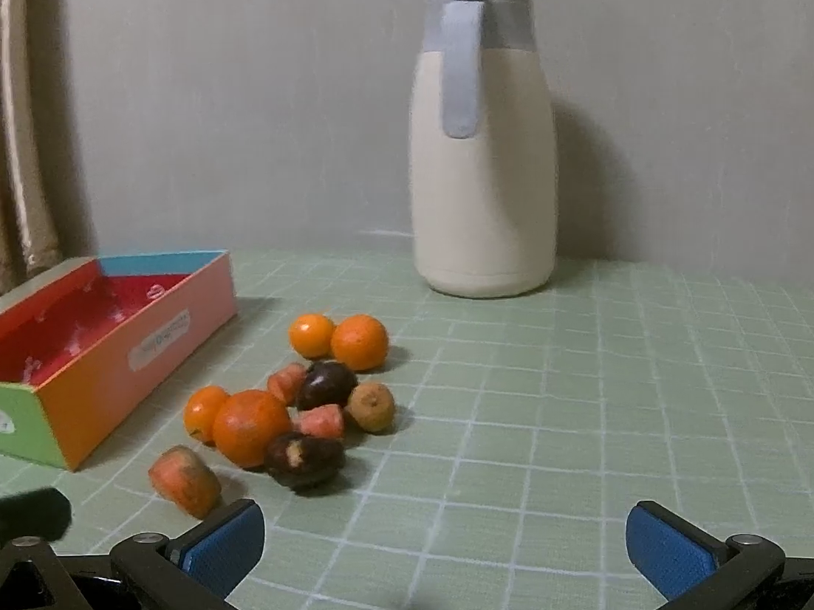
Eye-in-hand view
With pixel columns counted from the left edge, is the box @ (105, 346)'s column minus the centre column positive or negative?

negative

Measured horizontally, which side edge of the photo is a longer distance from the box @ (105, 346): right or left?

right

